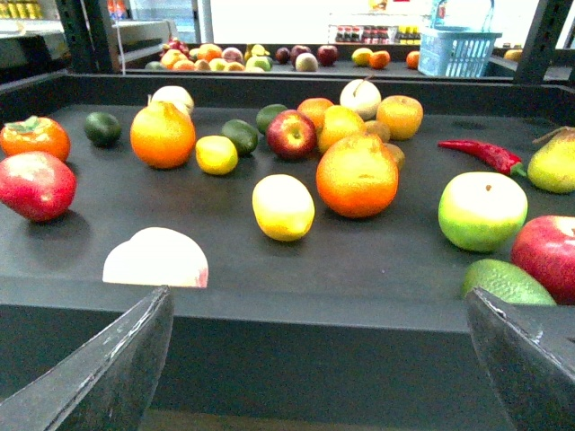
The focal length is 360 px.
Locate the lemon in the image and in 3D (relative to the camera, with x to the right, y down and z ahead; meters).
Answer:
(283,206), at (-0.004, -0.013, 0.367)

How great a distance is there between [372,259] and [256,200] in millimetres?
136

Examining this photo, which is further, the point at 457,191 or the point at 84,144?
the point at 84,144

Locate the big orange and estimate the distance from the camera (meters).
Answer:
(357, 176), 0.400 meters

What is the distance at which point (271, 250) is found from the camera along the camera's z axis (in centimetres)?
37.9

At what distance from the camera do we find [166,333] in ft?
0.314

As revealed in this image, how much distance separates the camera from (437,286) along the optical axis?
1.075 ft

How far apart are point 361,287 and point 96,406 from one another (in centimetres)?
28.6

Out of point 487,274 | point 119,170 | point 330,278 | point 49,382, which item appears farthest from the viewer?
point 119,170

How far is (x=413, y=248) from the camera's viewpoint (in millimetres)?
380

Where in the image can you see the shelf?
(270, 306)

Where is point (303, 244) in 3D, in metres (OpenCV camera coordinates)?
(0.017, 0.027, 0.388)

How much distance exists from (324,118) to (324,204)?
0.663 feet

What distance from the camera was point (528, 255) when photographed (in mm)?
301

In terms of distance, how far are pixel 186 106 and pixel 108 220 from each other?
356 mm

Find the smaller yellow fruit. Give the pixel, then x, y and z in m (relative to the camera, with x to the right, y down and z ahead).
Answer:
(216, 155), at (-0.104, -0.094, 0.525)

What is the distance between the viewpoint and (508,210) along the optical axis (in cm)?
33.7

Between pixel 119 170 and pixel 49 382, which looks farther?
pixel 119 170

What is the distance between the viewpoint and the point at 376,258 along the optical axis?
1.209ft

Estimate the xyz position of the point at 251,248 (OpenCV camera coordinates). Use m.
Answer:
(-0.039, 0.030, 0.382)

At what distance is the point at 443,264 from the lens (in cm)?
35.5
